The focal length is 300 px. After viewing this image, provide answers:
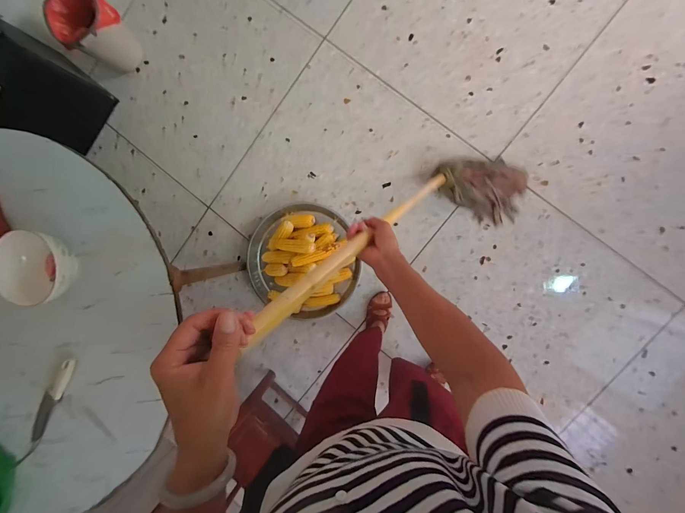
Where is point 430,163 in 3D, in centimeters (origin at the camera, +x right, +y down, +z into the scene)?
(36.1, -38.3, 121.4)

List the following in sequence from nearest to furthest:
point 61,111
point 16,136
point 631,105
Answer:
point 16,136 < point 631,105 < point 61,111

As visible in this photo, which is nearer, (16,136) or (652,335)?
(16,136)

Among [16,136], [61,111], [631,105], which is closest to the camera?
[16,136]

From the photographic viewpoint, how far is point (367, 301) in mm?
1297

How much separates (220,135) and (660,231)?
6.061ft

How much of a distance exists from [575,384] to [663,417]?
33.0 centimetres

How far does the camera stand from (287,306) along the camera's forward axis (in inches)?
13.93

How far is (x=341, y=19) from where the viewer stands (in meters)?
1.24

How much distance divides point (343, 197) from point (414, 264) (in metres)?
0.42

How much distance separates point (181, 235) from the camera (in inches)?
55.51

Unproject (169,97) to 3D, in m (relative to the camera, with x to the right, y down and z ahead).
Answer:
(-0.807, -0.743, 1.378)

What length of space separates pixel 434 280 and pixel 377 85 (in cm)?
85.1

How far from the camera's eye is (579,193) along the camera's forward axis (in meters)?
1.16

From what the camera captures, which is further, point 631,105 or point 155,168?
point 155,168

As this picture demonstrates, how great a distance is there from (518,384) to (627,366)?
1.29m

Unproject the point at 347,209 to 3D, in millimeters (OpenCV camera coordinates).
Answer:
(22, -203, 1271)

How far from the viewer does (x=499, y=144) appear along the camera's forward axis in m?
1.17

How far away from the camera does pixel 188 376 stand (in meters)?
0.25

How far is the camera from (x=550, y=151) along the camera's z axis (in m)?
1.16

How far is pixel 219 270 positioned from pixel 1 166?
682mm

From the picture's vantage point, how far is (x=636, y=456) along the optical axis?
3.833 ft

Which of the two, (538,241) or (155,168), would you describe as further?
(155,168)
